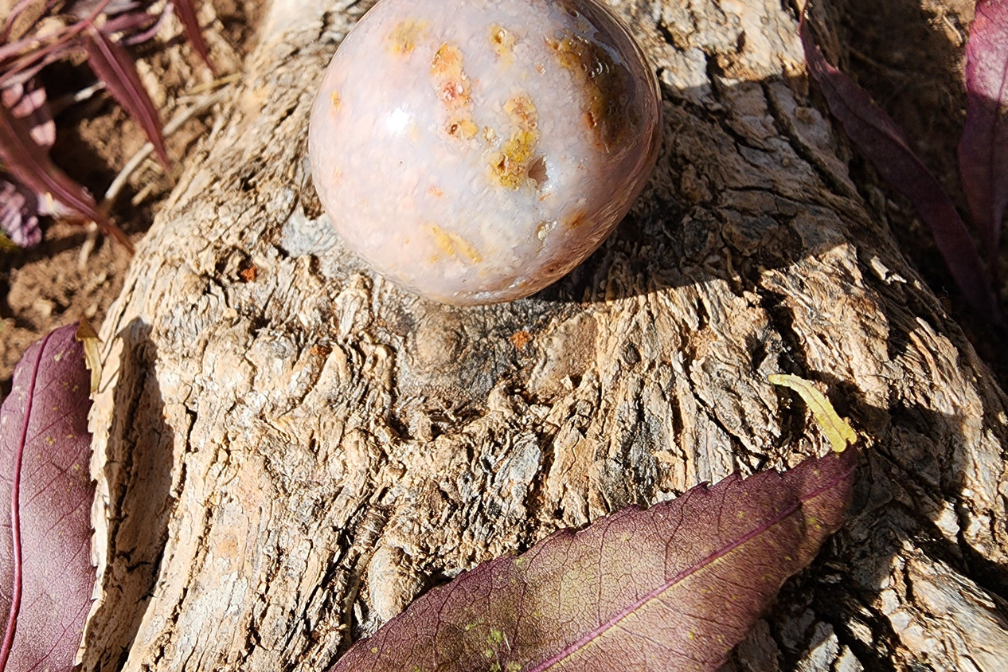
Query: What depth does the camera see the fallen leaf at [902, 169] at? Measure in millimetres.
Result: Around 224 mm.
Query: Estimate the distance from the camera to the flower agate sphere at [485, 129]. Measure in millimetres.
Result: Looks like 172 mm.
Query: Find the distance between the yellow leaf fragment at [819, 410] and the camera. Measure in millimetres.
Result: About 185 mm.
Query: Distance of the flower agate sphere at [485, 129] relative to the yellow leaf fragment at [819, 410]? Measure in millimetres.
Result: About 69 mm.
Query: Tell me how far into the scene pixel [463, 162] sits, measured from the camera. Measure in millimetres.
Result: The depth is 173 mm.
